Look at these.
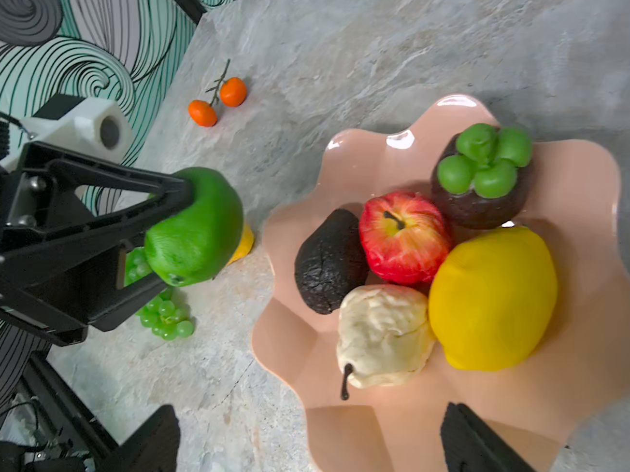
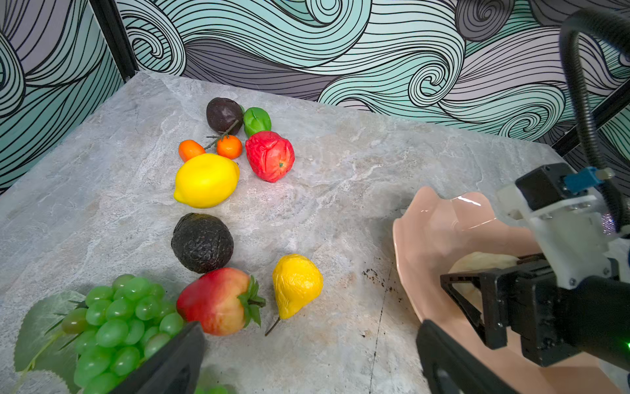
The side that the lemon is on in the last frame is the left.
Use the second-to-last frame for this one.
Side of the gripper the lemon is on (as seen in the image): right
